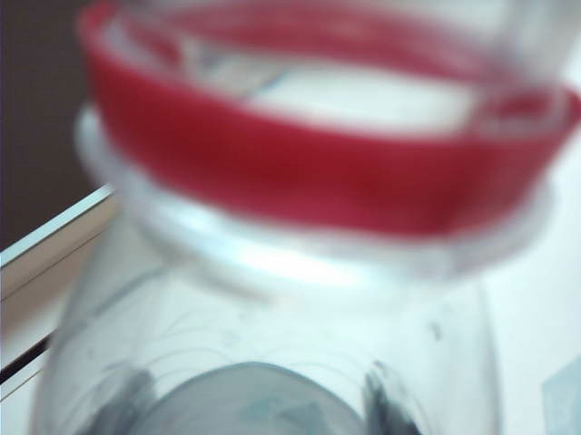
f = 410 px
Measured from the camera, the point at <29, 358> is 339 millimetres away.
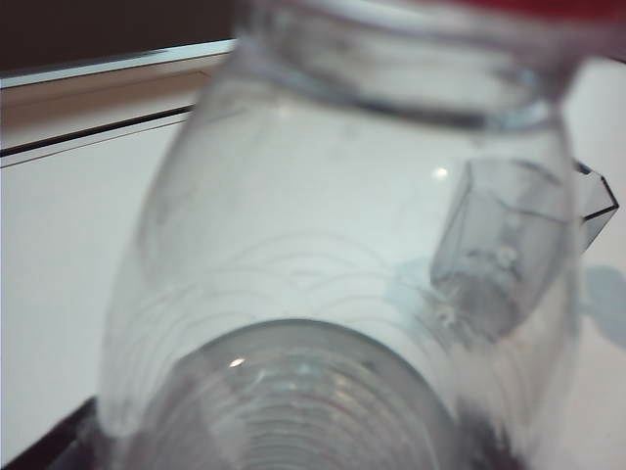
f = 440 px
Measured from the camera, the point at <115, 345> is 247 millimetres away.
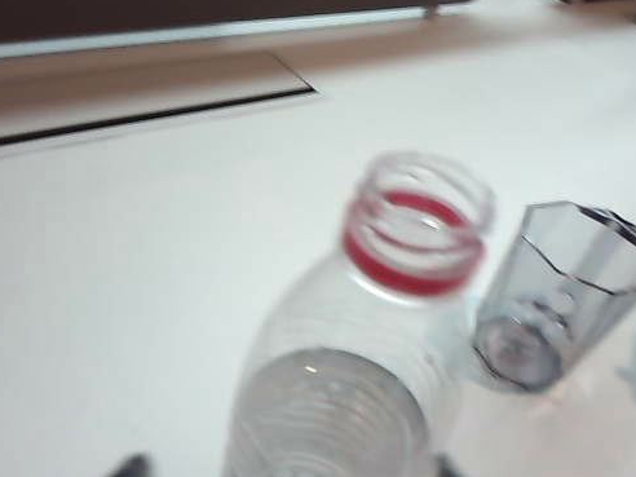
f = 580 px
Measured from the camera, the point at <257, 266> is 417 millimetres away.
